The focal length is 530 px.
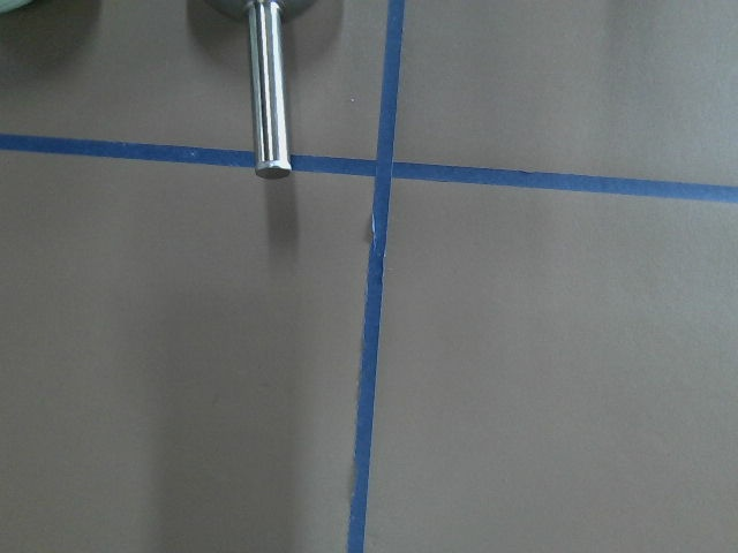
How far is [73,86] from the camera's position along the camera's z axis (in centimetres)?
33.0

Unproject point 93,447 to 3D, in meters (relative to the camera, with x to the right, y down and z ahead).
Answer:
(-0.169, 0.106, 0.325)

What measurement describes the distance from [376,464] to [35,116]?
301 millimetres

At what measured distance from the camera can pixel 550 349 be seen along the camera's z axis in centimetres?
32.8

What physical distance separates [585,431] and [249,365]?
20.9 centimetres

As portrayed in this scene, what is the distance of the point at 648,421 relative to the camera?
0.327 m

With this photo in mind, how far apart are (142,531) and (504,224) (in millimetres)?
291

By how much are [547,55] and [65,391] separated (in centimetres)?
36.2

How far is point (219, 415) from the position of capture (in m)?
0.326

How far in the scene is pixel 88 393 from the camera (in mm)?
325

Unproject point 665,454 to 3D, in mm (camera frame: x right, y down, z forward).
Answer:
(181, 111, 327)

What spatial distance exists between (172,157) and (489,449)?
265 mm

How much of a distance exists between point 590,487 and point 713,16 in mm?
304

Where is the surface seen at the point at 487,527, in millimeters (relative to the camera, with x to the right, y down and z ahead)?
(71, 154, 325)

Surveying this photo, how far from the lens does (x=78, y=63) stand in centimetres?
33.0

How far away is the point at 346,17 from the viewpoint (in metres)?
0.331

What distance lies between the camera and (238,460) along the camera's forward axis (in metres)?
0.325

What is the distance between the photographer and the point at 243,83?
330 millimetres
